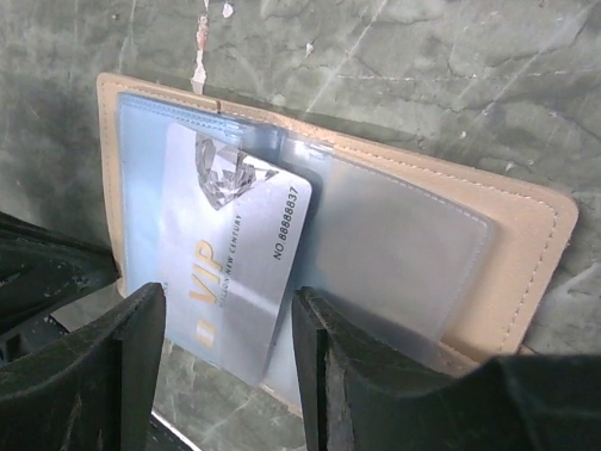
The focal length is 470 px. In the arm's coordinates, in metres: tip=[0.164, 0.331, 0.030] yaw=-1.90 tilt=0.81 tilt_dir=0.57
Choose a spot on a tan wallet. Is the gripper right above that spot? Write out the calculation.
Tan wallet: pixel (532, 217)
Where the gripper would land: (250, 282)
Offset right in the image ≈ 0.072 m
Offset up in the image ≈ 0.038 m
Image right, in the arm's axes = (cos(yaw), sin(yaw)) = (cos(-1.90), sin(-1.90)) = (-0.323, -0.946)
Image up, in the arm's axes = (-sin(yaw), cos(yaw)) = (0.946, -0.323)
Move = offset right × image right + offset up × image up = 0.072 × (-0.323, -0.946) + 0.038 × (0.946, -0.323) = (0.013, -0.080) m
Target = tip + move = (0.164, 0.331) + (0.013, -0.080) = (0.177, 0.251) m
Length of the move = √(0.013² + (-0.080)²) = 0.081 m
Lined up (within 0.02 m)? 0.081 ≥ 0.02, so no
